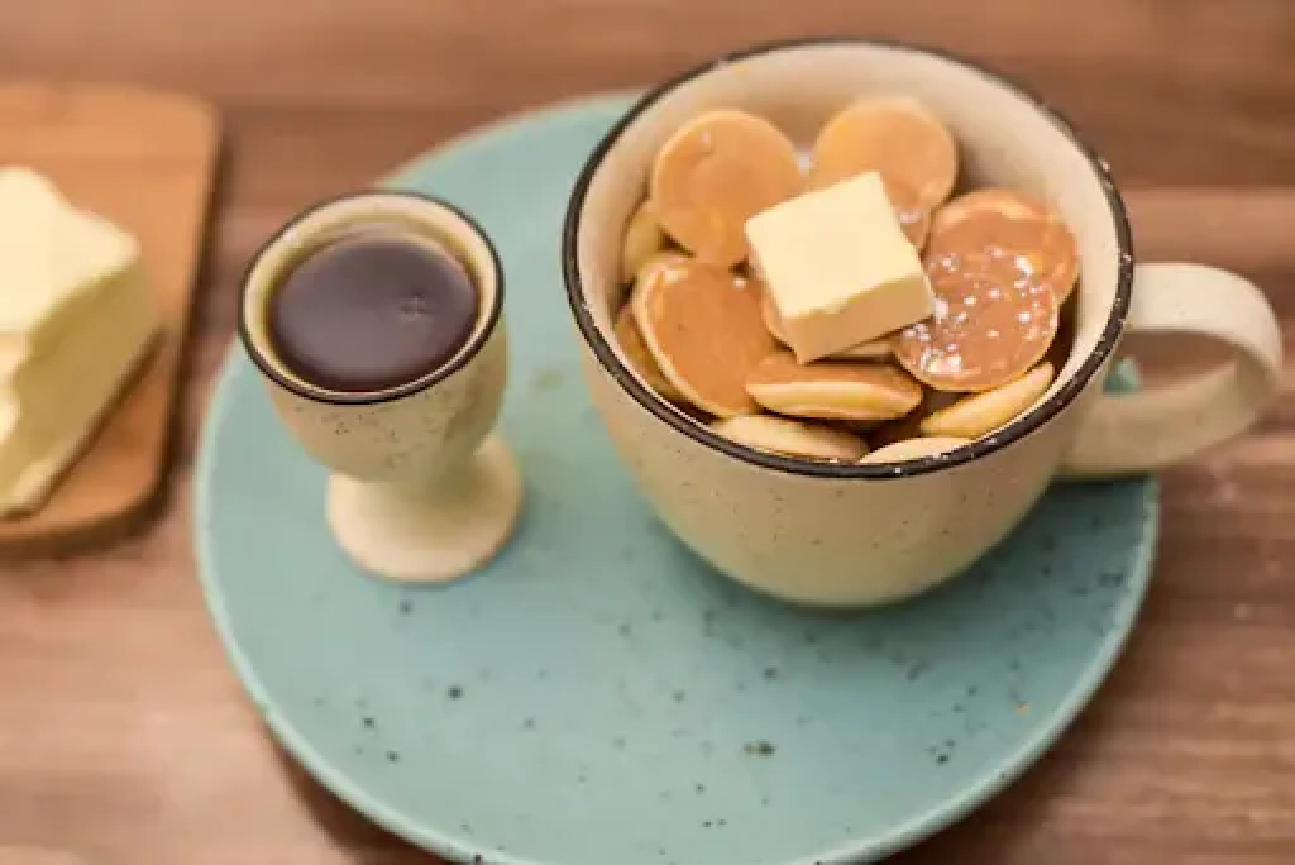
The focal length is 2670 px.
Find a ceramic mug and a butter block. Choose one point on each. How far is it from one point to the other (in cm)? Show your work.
Ceramic mug: at (952, 486), depth ≈ 47.7 cm
Butter block: at (838, 266), depth ≈ 49.6 cm
Offset across the image ≈ 4.5 cm
Depth offset = 49.6 - 47.7 = 1.9 cm
Straight-line distance = √(offset across the image² + depth offset²) = √(4.5² + 1.9²) = 4.9 cm
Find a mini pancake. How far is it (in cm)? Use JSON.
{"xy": [833, 388], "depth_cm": 49.0}
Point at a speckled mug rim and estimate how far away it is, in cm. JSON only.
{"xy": [846, 469], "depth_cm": 46.9}
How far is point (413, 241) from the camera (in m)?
0.529
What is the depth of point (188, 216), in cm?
60.7
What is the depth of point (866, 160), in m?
0.530
